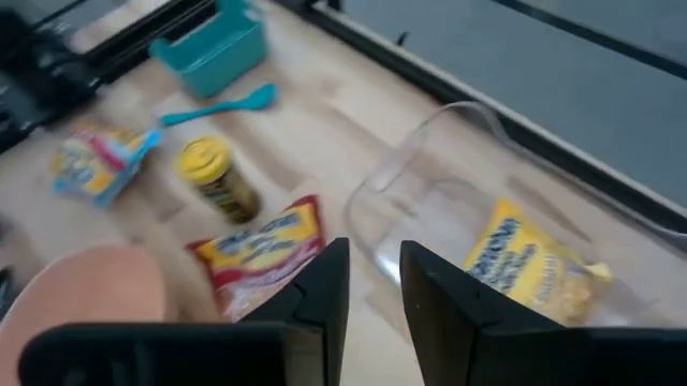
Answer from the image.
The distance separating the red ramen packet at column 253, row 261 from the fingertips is 237 millimeters.
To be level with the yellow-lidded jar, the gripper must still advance 210 millimeters.
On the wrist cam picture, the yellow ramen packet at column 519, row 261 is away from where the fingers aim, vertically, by 100 millimeters down.
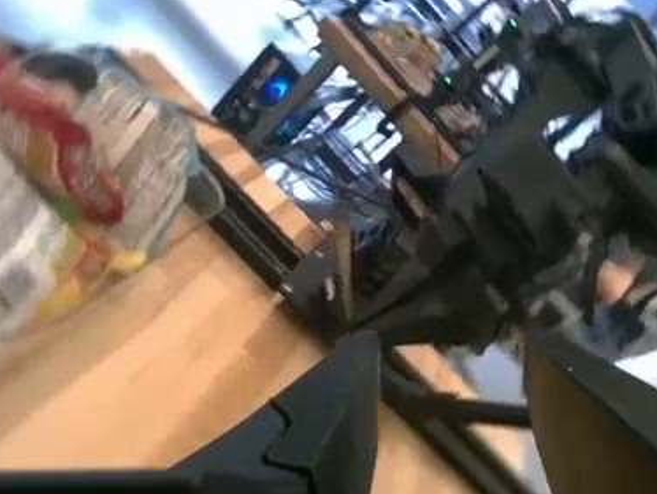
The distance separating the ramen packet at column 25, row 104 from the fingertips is 307 millimeters.
